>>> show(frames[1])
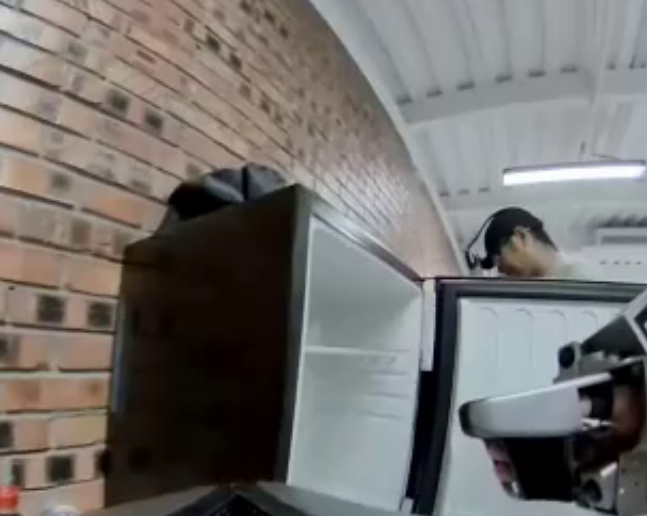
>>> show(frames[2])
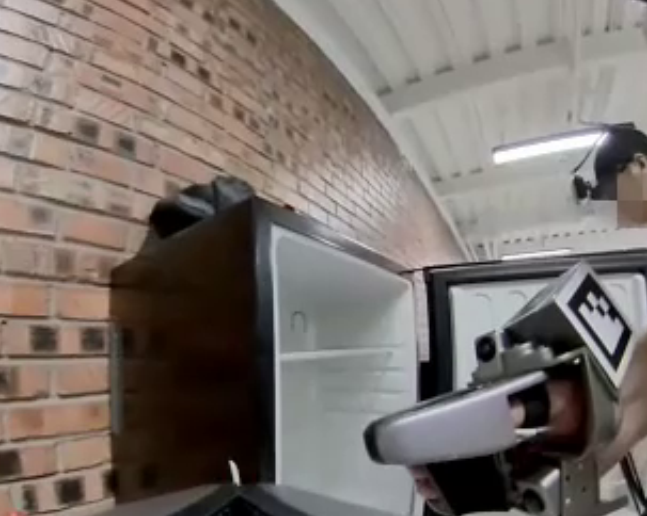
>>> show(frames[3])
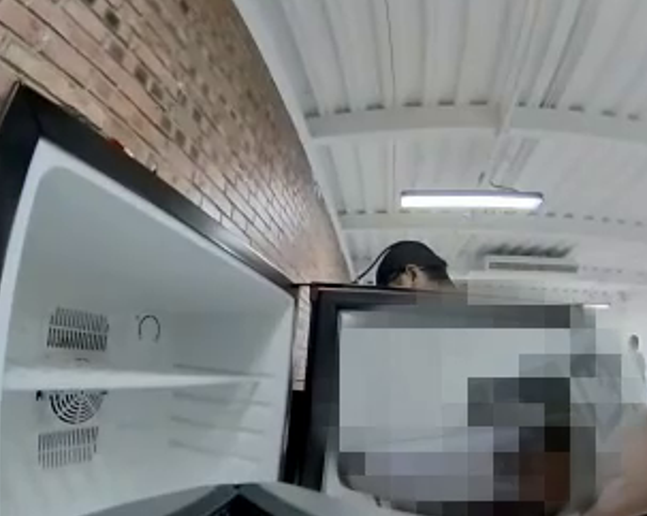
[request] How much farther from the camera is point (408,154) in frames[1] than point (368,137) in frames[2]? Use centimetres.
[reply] 75cm
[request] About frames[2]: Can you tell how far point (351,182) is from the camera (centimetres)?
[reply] 143cm
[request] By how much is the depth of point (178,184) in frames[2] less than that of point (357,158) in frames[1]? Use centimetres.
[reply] 89cm
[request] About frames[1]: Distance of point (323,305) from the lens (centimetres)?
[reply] 66cm
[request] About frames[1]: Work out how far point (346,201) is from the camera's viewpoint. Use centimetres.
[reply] 132cm
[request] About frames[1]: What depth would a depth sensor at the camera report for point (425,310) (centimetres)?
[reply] 58cm
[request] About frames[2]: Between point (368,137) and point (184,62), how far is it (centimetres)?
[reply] 125cm
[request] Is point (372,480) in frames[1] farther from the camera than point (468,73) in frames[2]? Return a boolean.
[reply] False
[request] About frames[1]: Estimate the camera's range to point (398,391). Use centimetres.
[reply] 55cm
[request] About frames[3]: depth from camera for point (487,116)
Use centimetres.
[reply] 241cm
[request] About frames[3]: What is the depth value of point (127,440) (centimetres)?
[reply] 31cm
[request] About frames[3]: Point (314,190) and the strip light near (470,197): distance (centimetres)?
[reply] 162cm
